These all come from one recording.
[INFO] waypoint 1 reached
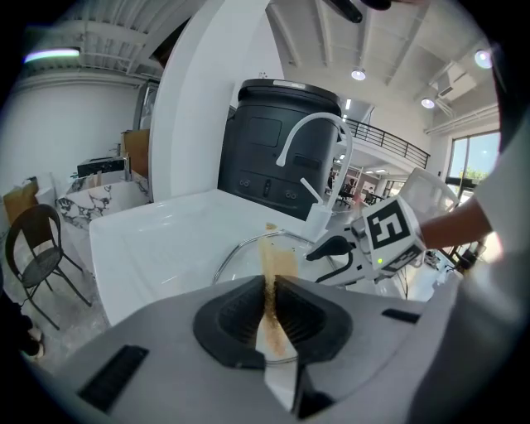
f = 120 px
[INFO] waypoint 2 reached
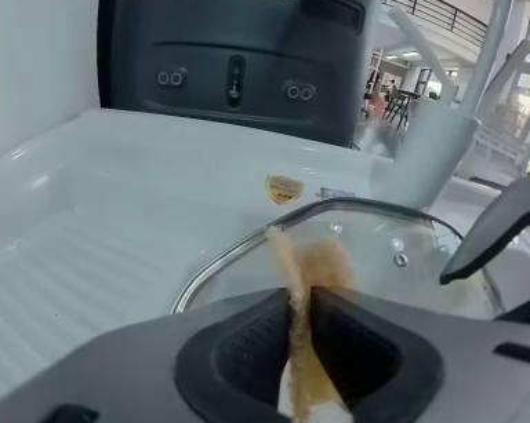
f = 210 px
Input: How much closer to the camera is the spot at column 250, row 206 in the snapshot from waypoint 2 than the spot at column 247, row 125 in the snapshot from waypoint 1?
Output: 34.0 centimetres
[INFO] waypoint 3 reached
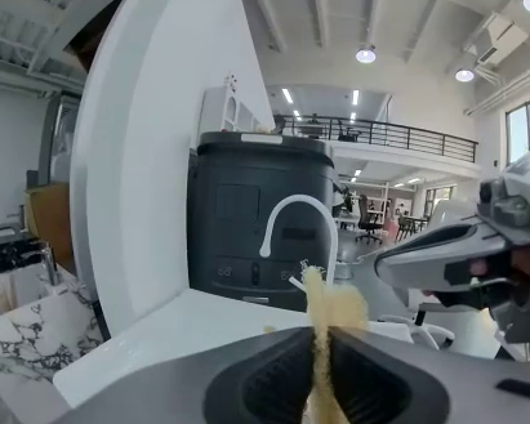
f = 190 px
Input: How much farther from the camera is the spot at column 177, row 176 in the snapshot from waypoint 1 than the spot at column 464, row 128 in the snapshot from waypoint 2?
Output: 28.0 centimetres
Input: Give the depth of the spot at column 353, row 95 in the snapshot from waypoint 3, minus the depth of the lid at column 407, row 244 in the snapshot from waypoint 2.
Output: 501.9 centimetres
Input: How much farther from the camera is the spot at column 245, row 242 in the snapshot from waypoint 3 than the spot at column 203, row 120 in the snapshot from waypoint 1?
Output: 32.8 centimetres
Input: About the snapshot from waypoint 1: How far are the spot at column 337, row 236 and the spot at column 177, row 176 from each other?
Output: 51.7 centimetres
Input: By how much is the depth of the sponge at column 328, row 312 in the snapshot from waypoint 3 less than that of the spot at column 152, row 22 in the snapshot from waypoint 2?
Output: 16.6 centimetres
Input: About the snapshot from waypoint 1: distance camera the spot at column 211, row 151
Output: 47.9 centimetres
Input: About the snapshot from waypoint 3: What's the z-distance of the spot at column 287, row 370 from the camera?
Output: 7.3 centimetres
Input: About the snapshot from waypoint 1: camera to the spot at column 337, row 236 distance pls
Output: 21.7 centimetres
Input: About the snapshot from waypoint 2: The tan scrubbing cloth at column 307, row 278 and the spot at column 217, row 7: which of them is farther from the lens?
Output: the spot at column 217, row 7
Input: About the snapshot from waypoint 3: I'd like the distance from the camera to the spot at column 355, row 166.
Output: 568.1 centimetres
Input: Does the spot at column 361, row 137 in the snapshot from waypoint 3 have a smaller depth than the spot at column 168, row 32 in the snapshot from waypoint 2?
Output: no
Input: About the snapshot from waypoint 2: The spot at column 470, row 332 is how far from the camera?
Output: 4.0 centimetres
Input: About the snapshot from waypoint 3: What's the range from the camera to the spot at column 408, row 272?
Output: 11.3 centimetres
